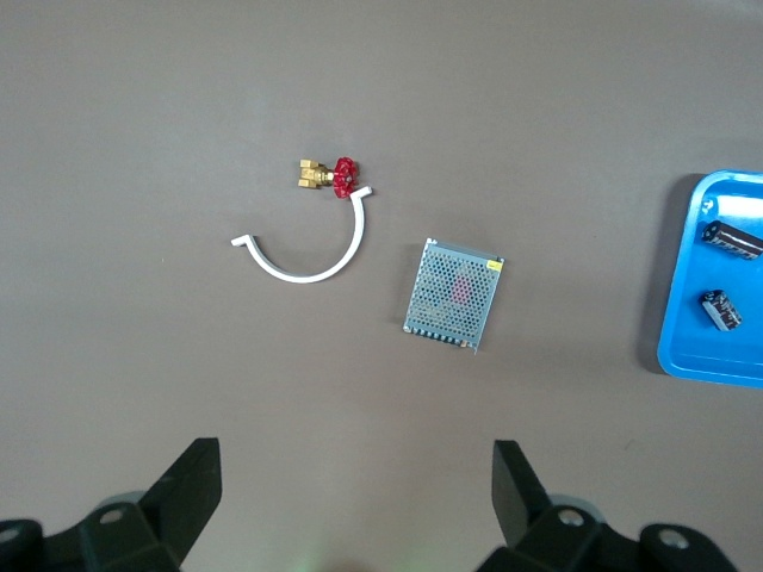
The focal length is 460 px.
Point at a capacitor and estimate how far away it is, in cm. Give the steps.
Pixel: (721, 308)
Edges: (708, 292), (733, 329)
Size in the image = sqrt((733 - 708)**2 + (329 - 292)**2) = 45 px
True size ~ 5.6 cm
Depth = focal length * true size / size in the image = 460 * 5.6 / 45 = 57.2 cm
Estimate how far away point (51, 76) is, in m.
0.620
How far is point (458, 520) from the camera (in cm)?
67.8
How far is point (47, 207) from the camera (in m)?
0.649
